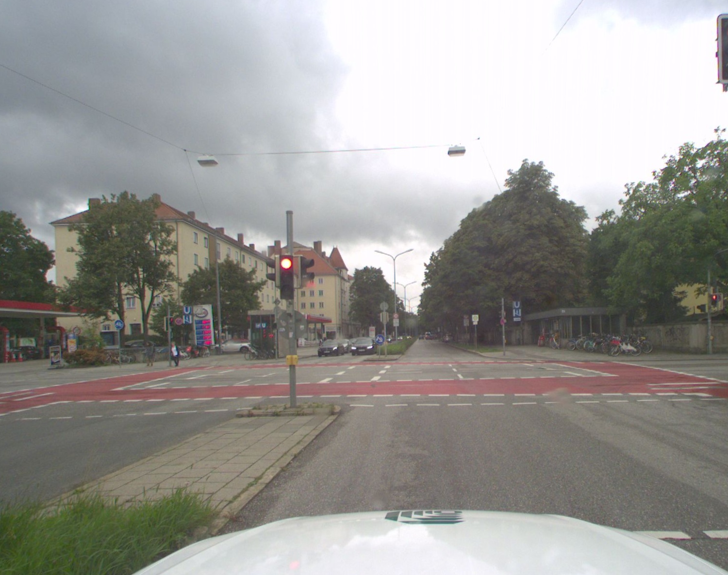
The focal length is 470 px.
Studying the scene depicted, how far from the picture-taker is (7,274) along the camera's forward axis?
64.3 metres

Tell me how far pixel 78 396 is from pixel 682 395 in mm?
17110

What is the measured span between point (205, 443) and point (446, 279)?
41.5m

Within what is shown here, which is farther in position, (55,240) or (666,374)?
(55,240)

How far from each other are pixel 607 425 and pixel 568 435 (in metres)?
1.07

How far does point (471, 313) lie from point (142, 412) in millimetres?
40639

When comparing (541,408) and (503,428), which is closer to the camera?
(503,428)

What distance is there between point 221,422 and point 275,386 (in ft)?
21.4

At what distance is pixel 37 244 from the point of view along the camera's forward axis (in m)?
68.8

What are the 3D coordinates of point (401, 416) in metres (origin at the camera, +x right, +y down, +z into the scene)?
(0.72, 2.39, 8.63)

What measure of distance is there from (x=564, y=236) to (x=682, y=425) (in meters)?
43.8

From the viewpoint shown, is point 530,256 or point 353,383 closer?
point 353,383

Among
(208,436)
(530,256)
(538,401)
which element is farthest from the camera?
(530,256)

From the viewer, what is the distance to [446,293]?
4617 centimetres

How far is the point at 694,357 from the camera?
22.6 meters

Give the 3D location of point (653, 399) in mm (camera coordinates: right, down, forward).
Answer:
(6357, 2409, 9476)

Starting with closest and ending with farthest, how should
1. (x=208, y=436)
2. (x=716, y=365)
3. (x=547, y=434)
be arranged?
(x=547, y=434) < (x=208, y=436) < (x=716, y=365)

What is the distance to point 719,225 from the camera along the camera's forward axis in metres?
22.7

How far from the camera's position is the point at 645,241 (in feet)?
79.1

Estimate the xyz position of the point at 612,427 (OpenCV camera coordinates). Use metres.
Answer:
(3.97, 2.19, 6.92)

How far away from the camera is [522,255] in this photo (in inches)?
1756

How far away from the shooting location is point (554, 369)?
58.8 feet

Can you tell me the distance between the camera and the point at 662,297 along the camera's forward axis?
28.9 metres
